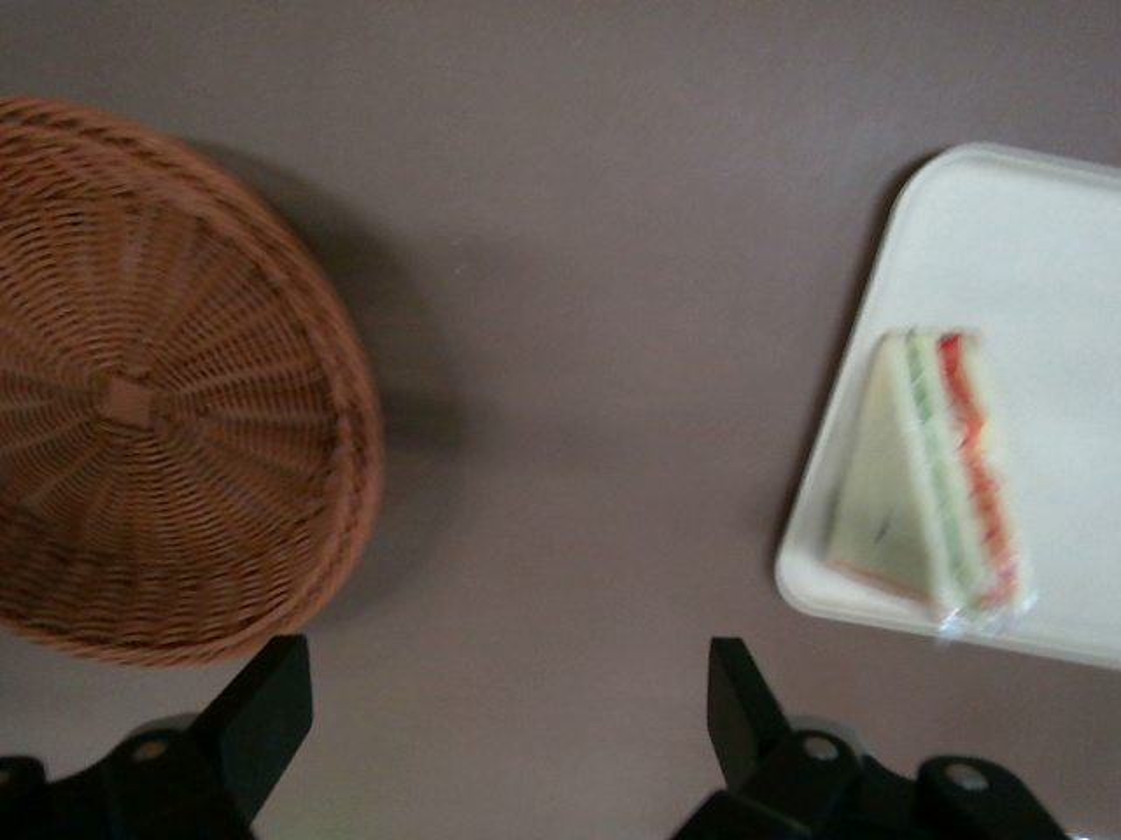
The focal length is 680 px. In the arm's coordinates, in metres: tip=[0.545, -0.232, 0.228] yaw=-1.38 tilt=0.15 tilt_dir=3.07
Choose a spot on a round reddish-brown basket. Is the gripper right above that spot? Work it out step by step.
Round reddish-brown basket: pixel (193, 420)
Where the gripper would land: (556, 396)
Offset right in the image ≈ -0.199 m
Offset up in the image ≈ -0.009 m
Image right, in the arm's axes = (cos(yaw), sin(yaw)) = (cos(-1.38), sin(-1.38)) = (0.190, -0.982)
Image up, in the arm's axes = (-sin(yaw), cos(yaw)) = (0.982, 0.190)
Move = offset right × image right + offset up × image up = -0.199 × (0.190, -0.982) + (-0.009) × (0.982, 0.190) = (-0.047, 0.194) m
Target = tip + move = (0.545, -0.232) + (-0.047, 0.194) = (0.498, -0.038) m
Distance to move = √((-0.047)² + 0.194²) = 0.200 m
Lined up (within 0.02 m)? 0.200 ≥ 0.02, so no
